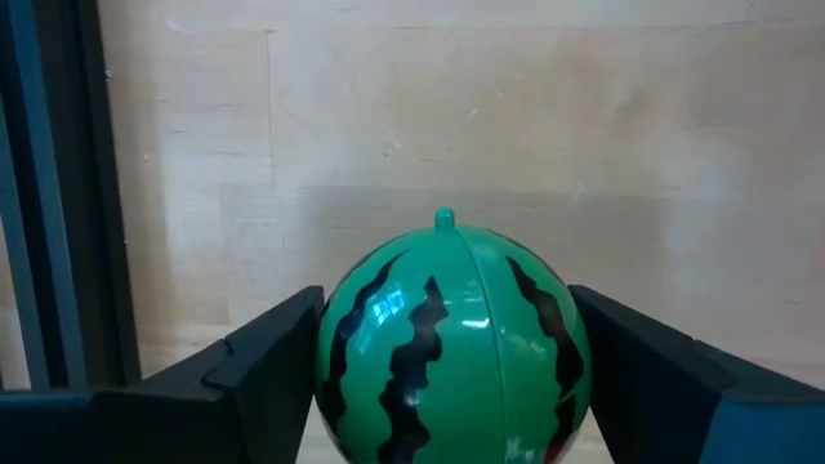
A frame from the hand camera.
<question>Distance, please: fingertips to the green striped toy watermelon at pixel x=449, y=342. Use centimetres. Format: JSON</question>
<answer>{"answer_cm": 4.0}</answer>
